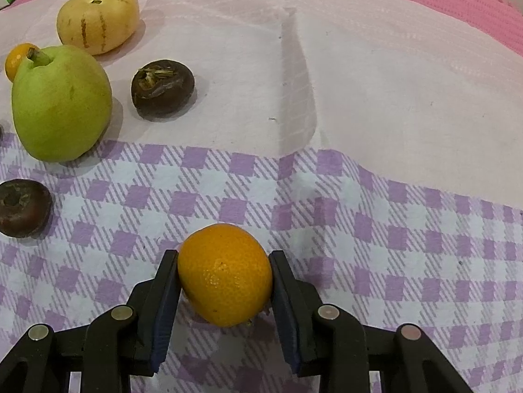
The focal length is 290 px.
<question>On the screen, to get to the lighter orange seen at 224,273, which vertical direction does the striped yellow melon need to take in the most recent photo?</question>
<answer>down</answer>
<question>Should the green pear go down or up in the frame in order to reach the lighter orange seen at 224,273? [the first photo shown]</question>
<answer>down</answer>
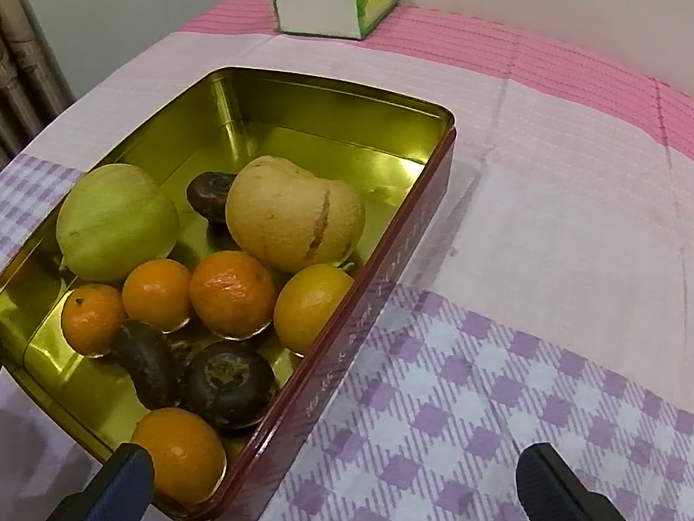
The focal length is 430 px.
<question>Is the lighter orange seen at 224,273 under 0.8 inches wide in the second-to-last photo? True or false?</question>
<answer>false</answer>
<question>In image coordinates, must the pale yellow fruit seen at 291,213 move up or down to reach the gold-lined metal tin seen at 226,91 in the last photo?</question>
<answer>up</answer>
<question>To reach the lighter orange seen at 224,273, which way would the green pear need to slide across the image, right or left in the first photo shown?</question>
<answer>right</answer>
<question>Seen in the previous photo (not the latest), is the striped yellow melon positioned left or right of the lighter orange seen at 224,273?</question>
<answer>left</answer>
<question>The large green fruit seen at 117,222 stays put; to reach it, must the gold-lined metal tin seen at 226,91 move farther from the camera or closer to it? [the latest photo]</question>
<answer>closer</answer>
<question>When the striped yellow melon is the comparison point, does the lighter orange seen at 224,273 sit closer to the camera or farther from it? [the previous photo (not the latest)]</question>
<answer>closer</answer>
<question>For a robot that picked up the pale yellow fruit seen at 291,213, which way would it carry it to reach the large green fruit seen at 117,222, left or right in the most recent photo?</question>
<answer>left</answer>
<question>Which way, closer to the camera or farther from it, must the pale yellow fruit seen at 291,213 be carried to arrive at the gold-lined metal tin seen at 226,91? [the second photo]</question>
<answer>farther</answer>
